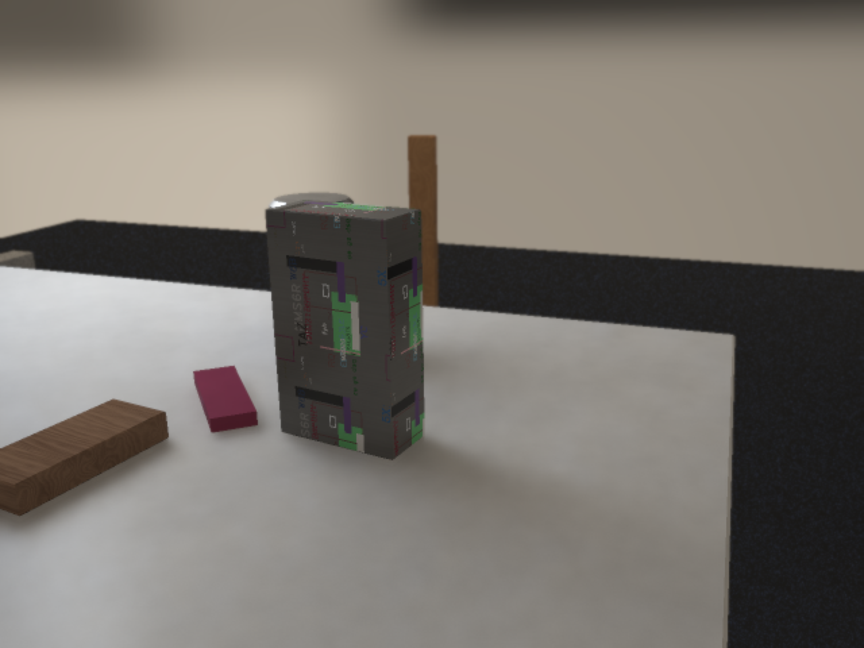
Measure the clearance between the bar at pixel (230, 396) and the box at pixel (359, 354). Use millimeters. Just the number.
21
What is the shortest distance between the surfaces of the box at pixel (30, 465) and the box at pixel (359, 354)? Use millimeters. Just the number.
70
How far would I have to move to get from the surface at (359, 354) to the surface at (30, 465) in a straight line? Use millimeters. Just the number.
186
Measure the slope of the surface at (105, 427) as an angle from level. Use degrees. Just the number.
0
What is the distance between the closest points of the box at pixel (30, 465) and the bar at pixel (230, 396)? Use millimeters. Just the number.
25
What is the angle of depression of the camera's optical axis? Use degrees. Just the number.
18
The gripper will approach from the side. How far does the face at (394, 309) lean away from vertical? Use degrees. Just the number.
0
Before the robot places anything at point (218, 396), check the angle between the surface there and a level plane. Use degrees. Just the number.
0
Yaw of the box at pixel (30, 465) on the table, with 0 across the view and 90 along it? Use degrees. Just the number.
62
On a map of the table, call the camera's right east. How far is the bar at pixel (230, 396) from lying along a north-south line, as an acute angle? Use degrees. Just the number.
22
